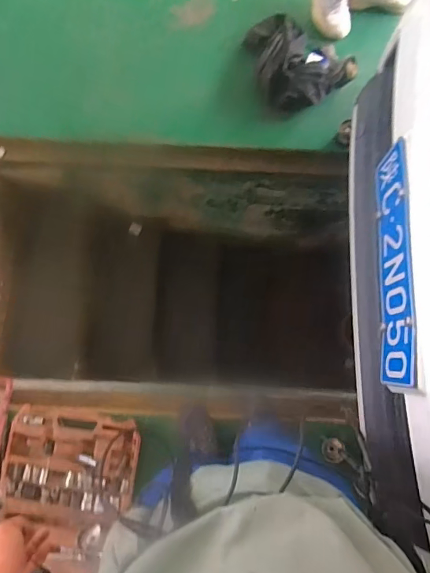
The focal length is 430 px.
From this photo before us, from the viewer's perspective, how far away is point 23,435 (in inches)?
51.28

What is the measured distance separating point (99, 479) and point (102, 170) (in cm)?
119.2

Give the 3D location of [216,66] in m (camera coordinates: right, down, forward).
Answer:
(0.005, -0.780, 1.536)

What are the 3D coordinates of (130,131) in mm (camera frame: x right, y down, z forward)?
(-327, -602, 1685)

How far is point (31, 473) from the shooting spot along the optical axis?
1.290m

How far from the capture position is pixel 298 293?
2420 millimetres

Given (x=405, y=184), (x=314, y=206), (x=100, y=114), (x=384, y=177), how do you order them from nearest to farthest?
(x=405, y=184) → (x=384, y=177) → (x=100, y=114) → (x=314, y=206)

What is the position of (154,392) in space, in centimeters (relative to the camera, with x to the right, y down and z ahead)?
(-20.7, 36.3, 148.1)

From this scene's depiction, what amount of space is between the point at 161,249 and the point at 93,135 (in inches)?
23.96

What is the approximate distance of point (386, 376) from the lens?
2.586ft

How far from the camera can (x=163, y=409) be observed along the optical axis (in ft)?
4.565

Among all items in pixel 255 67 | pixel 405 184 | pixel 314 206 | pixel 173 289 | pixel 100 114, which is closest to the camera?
pixel 405 184

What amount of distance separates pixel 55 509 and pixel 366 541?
1.134 meters

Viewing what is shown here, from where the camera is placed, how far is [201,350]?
2.253 meters

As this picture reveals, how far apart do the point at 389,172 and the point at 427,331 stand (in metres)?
0.319

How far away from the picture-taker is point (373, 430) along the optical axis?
956mm

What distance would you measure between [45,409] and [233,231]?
1243 mm

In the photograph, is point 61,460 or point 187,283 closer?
point 61,460

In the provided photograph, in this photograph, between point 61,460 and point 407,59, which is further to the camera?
point 61,460

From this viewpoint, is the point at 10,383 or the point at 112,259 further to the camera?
the point at 112,259

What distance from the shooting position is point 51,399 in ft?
4.658

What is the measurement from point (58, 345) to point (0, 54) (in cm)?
113.9

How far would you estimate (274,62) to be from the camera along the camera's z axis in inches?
57.15
